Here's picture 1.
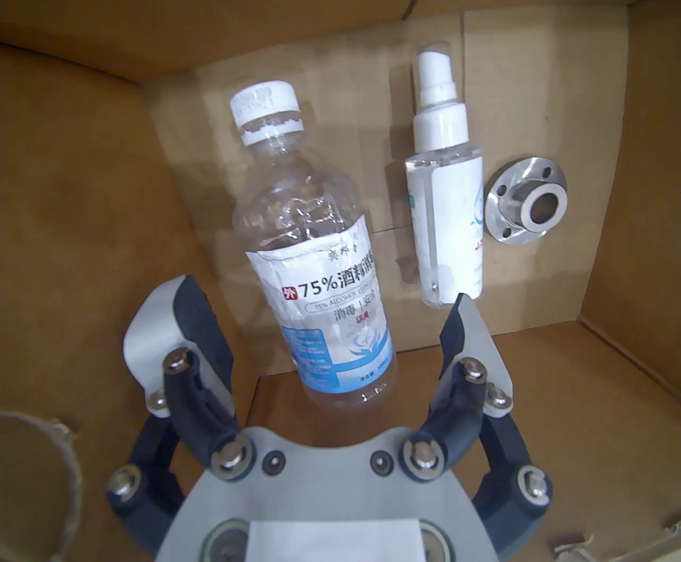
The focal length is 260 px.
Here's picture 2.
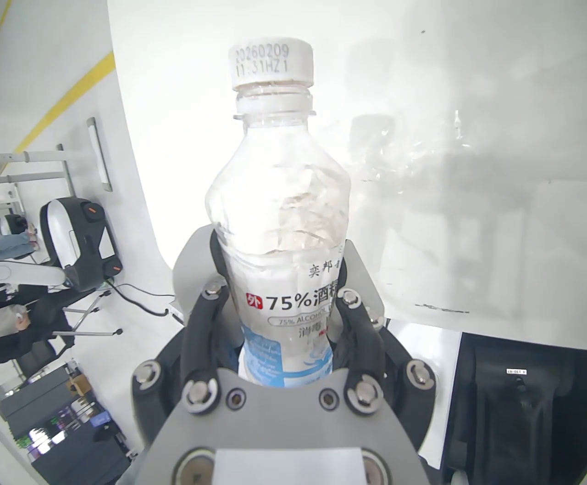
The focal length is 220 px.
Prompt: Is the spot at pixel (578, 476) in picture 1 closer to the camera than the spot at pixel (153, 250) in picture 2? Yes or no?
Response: yes

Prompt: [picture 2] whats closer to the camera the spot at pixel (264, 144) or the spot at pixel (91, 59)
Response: the spot at pixel (264, 144)

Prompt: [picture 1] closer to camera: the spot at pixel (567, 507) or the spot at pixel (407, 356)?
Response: the spot at pixel (567, 507)

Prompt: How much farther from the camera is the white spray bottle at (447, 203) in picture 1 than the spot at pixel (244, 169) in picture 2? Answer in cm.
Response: 5.3 cm

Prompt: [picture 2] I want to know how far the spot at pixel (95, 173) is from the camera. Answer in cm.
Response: ~147.3 cm

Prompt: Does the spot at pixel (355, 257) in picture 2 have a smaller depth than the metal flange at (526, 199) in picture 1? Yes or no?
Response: yes

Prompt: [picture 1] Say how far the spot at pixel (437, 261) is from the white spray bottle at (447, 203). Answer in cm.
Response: ~3.4 cm

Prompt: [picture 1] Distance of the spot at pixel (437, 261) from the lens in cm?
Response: ~14.7 cm

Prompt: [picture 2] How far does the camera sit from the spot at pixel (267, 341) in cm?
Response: ~10.5 cm

